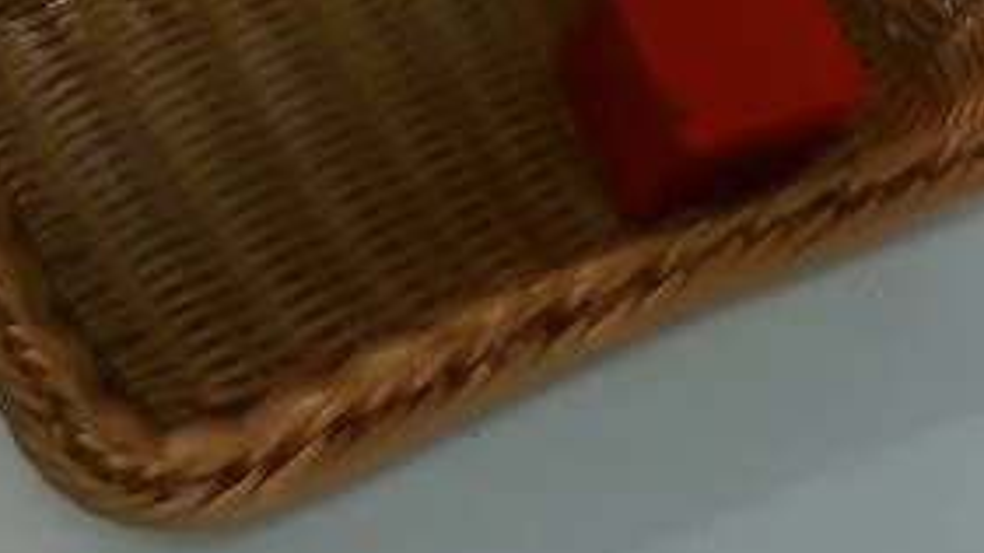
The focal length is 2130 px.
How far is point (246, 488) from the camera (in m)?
0.433
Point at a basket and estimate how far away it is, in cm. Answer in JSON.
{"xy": [190, 8], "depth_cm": 54.3}
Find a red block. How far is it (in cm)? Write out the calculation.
Location: (712, 71)
Opposite edges: (579, 118), (836, 15)
Apparent size = √((836 - 579)² + (118 - 15)²) = 277 px
True size ≈ 6.5 cm
Distance from the camera = focal length × true size / apparent size = 2130 × 6.5 / 277 = 50.0 cm
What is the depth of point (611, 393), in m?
0.515
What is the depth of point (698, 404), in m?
0.517
